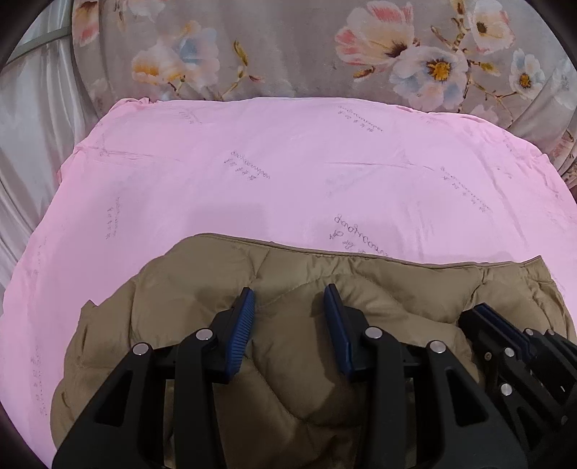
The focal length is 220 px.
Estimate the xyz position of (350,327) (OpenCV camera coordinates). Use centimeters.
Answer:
(2.4, 3.7, 8.0)

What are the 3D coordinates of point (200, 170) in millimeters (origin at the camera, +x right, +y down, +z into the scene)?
(-132, -95, 305)

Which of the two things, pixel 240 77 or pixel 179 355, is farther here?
pixel 240 77

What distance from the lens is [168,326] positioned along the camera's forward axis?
0.308 feet

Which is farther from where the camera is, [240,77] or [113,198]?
[240,77]

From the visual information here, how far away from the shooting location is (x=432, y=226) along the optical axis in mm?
223

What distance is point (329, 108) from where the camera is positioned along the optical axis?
38.5cm

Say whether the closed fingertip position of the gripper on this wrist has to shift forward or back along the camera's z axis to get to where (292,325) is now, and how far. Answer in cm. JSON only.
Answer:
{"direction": "back", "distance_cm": 3.0}

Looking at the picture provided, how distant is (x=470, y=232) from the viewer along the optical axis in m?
0.211

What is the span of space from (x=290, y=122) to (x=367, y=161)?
0.166 metres

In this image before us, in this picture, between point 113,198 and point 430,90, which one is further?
point 430,90

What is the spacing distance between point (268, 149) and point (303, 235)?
17.8cm

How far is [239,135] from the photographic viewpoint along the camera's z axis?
1.195ft

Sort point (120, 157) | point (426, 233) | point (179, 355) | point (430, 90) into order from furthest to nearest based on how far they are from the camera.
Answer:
point (430, 90)
point (120, 157)
point (426, 233)
point (179, 355)

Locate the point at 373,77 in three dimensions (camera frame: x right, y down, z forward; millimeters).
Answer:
(195, -362, 392)

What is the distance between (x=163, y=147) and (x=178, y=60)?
27.7 cm

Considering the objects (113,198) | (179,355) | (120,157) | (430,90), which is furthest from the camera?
(430,90)

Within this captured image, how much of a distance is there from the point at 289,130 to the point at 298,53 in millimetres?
212

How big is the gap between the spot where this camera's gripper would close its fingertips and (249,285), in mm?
24

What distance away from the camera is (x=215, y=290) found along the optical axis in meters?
0.116

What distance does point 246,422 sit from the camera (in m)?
0.062

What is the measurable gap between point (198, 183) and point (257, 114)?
0.224 meters

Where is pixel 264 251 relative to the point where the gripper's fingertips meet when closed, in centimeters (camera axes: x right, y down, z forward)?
(-1.5, -2.4, 0.8)

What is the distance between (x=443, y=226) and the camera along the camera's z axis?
0.725 ft

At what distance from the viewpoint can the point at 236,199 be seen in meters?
0.265

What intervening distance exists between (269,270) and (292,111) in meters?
0.383

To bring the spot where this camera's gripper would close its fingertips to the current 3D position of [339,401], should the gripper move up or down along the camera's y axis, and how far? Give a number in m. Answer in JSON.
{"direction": "down", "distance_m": 0.028}
